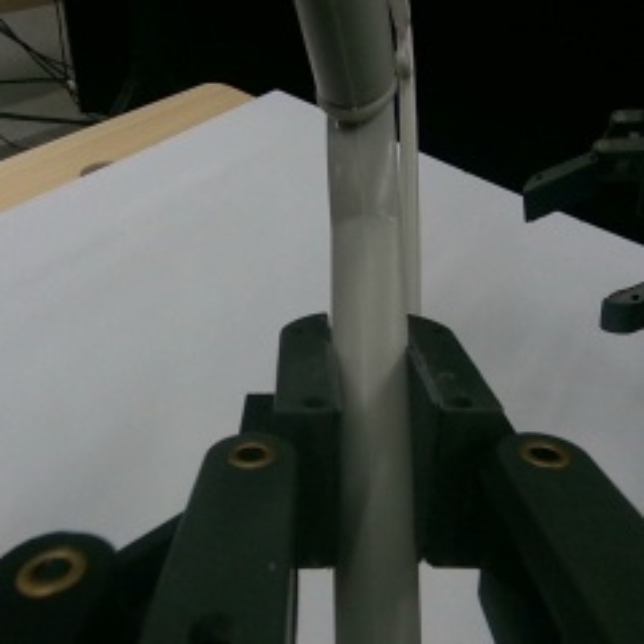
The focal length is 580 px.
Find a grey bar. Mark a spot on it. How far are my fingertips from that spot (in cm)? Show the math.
Where the fingertips would meet: pixel (367, 355), depth: about 11.2 cm
Grey bar: pixel (368, 350), depth: about 9.5 cm
Ahead = object depth - fingertip depth = 9.5 - 11.2 = -1.7 cm
Right of the fingertips: about -0.1 cm
Down from the fingertips: about -0.2 cm
Straight-line distance = sqrt(ahead^2 + right^2 + down^2) = sqrt((-1.7)^2 + (-0.1)^2 + (-0.2)^2) = 1.7 cm
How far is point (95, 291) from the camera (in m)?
0.405
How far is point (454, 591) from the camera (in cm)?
29.1
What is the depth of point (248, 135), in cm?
59.2
